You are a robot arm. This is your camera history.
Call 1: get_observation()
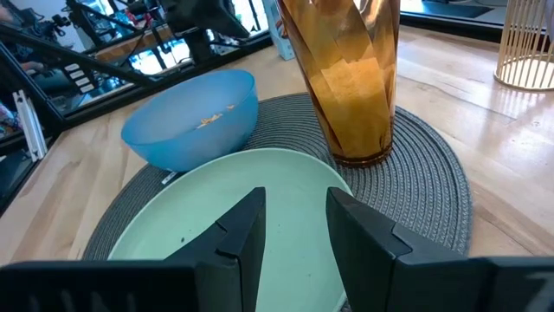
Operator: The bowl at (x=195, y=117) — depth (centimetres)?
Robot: Approximately 41.4 cm.
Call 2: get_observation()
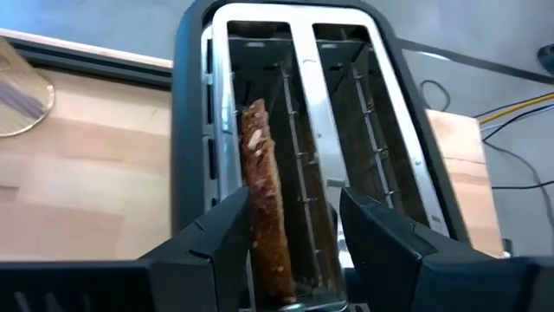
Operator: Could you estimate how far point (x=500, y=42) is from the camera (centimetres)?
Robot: Approximately 191.5 cm.
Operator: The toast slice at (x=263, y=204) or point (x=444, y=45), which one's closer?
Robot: The toast slice at (x=263, y=204).
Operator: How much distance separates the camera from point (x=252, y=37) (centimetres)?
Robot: Approximately 15.8 cm.
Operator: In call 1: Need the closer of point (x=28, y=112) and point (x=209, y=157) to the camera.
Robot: Point (x=209, y=157).
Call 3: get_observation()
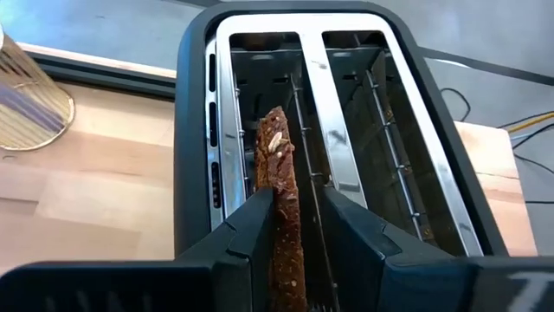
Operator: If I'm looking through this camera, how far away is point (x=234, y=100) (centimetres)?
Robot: Approximately 12.5 cm.
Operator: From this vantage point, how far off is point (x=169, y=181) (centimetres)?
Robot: Approximately 28.5 cm.
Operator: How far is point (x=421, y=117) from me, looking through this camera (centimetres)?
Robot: Approximately 14.0 cm.
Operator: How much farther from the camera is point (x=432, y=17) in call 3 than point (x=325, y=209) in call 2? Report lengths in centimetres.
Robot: 170.6 cm.
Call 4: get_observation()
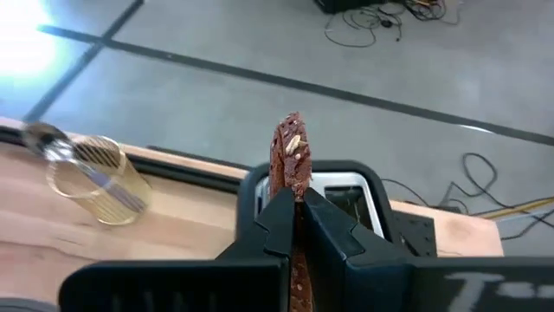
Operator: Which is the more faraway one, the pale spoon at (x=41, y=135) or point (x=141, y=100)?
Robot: Point (x=141, y=100).
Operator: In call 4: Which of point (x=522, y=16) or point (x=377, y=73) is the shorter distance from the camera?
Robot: Point (x=377, y=73).
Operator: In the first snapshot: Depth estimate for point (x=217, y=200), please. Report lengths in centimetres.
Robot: Approximately 26.8 cm.
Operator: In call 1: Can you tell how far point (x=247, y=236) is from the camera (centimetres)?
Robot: Approximately 6.9 cm.
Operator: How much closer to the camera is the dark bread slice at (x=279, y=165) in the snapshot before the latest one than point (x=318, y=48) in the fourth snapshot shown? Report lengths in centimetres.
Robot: 186.4 cm.
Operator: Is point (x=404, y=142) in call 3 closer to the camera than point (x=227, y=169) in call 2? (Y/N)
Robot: N.
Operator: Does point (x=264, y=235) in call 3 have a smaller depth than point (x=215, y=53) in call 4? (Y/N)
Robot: Y.
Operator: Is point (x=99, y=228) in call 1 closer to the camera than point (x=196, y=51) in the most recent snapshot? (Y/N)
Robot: Y.
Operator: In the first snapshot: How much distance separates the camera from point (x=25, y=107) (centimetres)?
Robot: Approximately 53.6 cm.
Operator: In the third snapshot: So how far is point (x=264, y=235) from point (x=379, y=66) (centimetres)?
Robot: Approximately 12.7 cm.
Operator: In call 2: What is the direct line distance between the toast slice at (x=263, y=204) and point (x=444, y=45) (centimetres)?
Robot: Approximately 212.8 cm.
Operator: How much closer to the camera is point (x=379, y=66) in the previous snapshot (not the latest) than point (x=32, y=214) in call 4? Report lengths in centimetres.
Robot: 22.7 cm.
